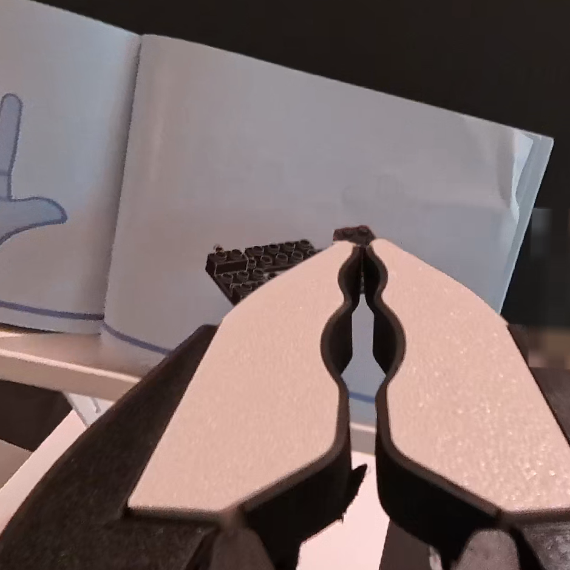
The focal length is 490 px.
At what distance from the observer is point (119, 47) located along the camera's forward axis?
0.533 ft

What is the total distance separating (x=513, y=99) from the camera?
0.142 meters

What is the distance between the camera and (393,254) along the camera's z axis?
0.115 meters

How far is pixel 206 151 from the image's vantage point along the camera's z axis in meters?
0.159

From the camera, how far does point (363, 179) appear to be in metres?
0.151

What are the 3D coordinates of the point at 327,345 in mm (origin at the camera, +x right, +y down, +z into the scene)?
(9, 11, 92)

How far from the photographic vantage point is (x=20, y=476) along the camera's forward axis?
13.02 inches

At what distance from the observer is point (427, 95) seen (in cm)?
14.6

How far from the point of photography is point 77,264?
182 mm

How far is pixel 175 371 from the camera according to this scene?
0.090 meters

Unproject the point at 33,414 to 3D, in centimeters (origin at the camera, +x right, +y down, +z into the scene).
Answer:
(-16.4, 8.7, 36.9)
